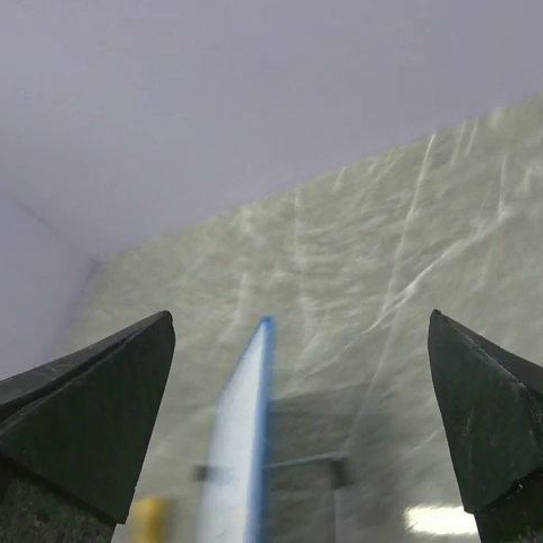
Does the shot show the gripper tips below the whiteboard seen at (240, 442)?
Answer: no
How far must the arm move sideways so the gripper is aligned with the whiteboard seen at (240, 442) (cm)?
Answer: 6 centimeters left
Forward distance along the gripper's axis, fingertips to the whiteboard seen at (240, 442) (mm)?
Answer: 44 millimeters
